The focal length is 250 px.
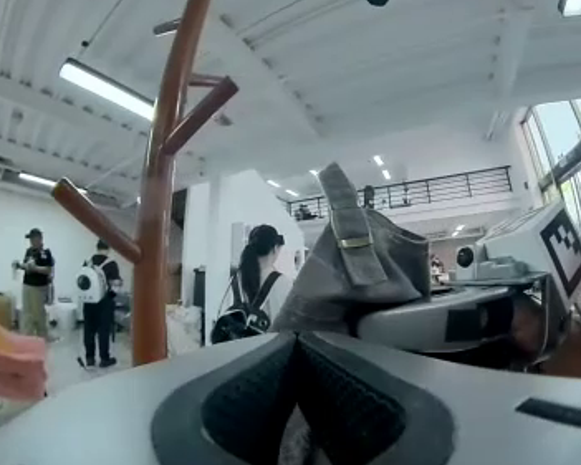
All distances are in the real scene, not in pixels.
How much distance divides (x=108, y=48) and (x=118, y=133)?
141.0 centimetres

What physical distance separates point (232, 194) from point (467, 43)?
11.582 ft

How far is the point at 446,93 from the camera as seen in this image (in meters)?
1.99

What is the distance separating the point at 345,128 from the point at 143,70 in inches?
82.45

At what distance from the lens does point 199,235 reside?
3932 millimetres

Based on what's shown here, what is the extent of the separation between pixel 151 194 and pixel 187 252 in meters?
3.99

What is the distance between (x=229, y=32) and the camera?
1.41m

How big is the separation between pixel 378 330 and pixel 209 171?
12.392 feet

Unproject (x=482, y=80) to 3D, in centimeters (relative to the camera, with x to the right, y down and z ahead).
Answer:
(188.4, -144.5, 178.1)

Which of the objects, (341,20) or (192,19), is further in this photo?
(341,20)

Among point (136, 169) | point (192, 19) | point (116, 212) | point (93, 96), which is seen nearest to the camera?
point (192, 19)

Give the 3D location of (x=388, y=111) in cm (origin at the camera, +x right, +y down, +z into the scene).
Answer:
(103.0, -125.8, 231.7)

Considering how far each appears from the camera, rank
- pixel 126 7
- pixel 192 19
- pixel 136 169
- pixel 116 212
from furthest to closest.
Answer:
1. pixel 116 212
2. pixel 136 169
3. pixel 126 7
4. pixel 192 19

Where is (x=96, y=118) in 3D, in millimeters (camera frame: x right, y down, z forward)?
(-2272, -1274, 2288)

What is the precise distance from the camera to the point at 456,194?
5.58 meters

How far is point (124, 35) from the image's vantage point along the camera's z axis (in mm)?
1318

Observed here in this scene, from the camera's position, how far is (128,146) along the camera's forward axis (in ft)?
9.71

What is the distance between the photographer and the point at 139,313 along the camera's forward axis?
206mm

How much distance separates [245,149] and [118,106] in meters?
1.66

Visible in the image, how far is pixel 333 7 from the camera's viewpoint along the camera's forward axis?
4.130 feet

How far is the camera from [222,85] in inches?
7.92

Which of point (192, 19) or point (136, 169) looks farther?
point (136, 169)

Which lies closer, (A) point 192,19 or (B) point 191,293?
(A) point 192,19
